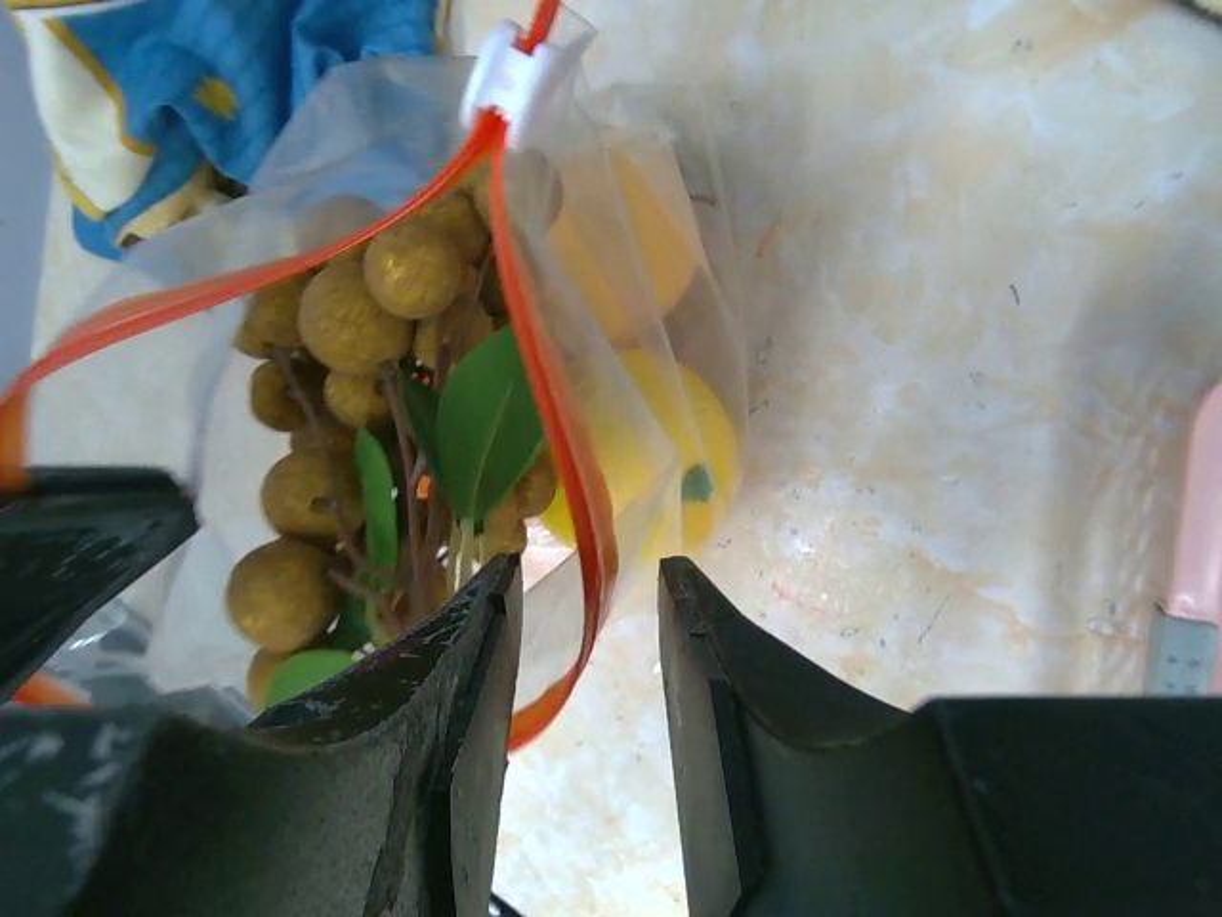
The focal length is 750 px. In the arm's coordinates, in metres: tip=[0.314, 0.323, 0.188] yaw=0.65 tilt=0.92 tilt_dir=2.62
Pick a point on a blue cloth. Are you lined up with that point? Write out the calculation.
Blue cloth: pixel (260, 52)
Spot straight below the gripper: (786, 496)
Offset right in the picture ≈ -0.231 m
Offset up in the picture ≈ 0.197 m
Picture right, in the arm's axes = (cos(yaw), sin(yaw)) = (cos(0.65), sin(0.65)) = (0.796, 0.605)
Picture up, in the arm's axes = (-sin(yaw), cos(yaw)) = (-0.605, 0.796)
Move = offset right * picture right + offset up * picture up = -0.231 * (0.796, 0.605) + 0.197 * (-0.605, 0.796) = (-0.303, 0.017) m
New position = tip + move = (0.314, 0.323) + (-0.303, 0.017) = (0.011, 0.340) m
Distance to move = sqrt((-0.303)^2 + 0.017^2) = 0.303 m
Lined up (within 0.02 m)? 0.303 >= 0.02, so no
